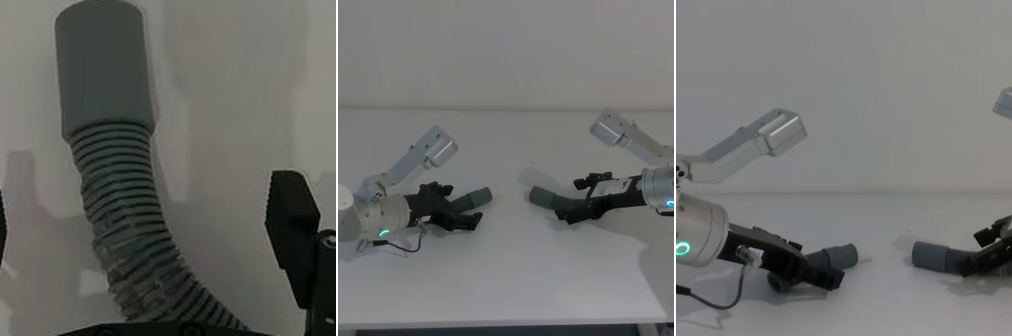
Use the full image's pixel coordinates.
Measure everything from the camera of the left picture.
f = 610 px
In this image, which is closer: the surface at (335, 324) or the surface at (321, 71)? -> The surface at (335, 324)
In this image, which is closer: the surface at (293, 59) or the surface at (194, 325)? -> The surface at (194, 325)
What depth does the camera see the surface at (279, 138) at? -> 20.8cm
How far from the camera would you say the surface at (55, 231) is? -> 19.2cm
